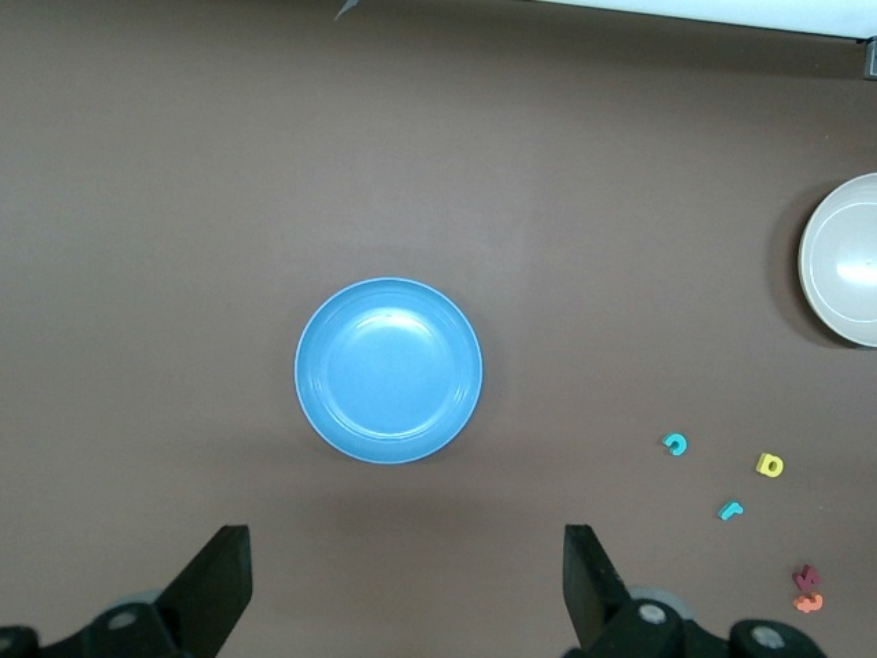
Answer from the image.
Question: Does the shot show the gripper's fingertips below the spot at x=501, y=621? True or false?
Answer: false

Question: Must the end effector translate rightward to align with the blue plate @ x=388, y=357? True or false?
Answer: false

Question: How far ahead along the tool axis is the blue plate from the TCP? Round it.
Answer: about 42 cm

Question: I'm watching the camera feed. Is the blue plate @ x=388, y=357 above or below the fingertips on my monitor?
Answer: above

